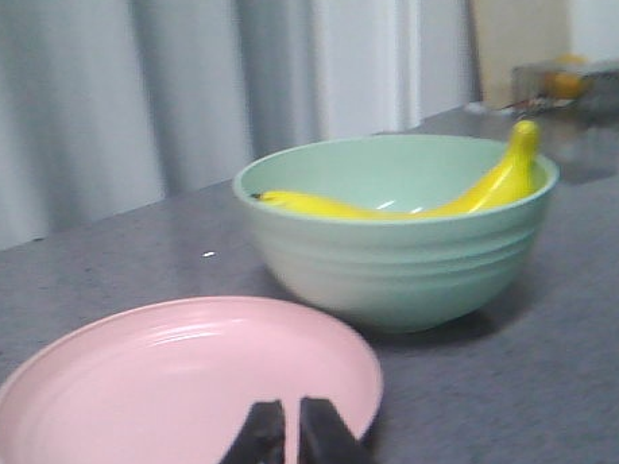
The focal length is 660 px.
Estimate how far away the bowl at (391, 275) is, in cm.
37.5
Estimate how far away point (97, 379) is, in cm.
39.1
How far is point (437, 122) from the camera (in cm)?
98.1
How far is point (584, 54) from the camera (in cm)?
123.1
